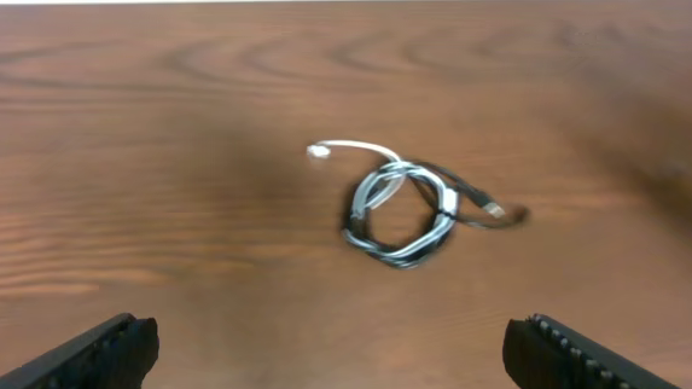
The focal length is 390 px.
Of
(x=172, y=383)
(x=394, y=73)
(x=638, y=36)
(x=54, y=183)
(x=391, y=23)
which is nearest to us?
(x=172, y=383)

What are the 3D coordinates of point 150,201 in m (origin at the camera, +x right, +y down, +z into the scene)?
(-0.189, 0.006, 0.371)

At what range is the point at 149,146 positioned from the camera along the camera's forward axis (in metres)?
0.40

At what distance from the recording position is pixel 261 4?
0.51 meters

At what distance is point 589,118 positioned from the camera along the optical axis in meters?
0.52

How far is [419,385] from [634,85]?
20.27 inches

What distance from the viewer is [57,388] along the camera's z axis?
6.1cm

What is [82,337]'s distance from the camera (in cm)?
7.3

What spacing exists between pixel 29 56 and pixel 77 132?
11.8 cm

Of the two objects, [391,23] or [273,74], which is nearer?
[273,74]

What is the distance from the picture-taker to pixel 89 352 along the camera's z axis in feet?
0.23

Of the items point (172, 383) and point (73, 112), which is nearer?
point (172, 383)

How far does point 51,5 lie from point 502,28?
58.1 centimetres

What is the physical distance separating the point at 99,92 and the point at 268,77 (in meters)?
0.18

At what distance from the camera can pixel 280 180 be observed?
403mm

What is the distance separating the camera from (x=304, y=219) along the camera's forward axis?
1.280 feet

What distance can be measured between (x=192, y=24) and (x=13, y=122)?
219mm

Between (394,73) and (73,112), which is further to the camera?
(394,73)

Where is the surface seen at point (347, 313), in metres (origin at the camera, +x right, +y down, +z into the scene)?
(0.001, 0.109, 0.358)

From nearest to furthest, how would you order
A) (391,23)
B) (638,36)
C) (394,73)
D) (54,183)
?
(54,183) → (394,73) → (391,23) → (638,36)

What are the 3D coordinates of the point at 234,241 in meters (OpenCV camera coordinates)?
(-0.105, 0.044, 0.368)

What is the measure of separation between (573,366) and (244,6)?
533 mm

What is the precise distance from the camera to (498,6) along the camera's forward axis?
582 millimetres
